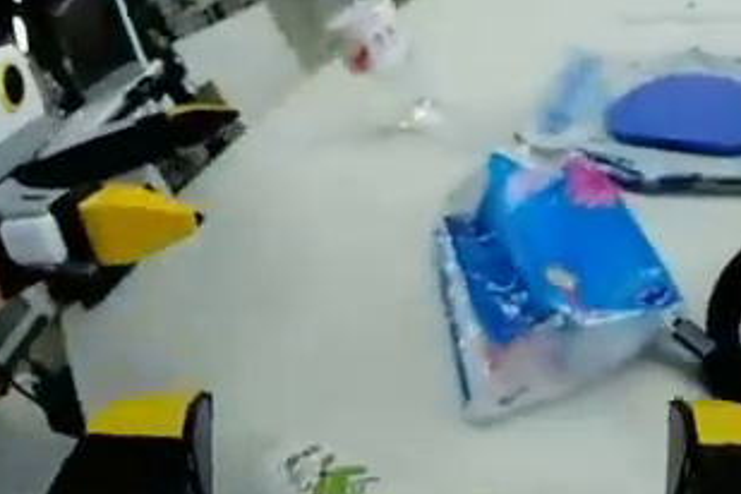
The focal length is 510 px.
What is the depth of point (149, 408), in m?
0.09
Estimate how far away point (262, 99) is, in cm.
203.9
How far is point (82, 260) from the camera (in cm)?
17.5
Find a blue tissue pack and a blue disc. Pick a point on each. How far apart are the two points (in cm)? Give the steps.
Blue tissue pack: at (557, 291), depth ≈ 19.1 cm
Blue disc: at (713, 116), depth ≈ 26.8 cm
Gap across the image ≈ 14.5 cm
Depth gap = 26.8 − 19.1 = 7.7 cm
Straight-line distance = √(gap across the image² + depth gap²) = √(14.5² + 7.7²) = 16.4 cm
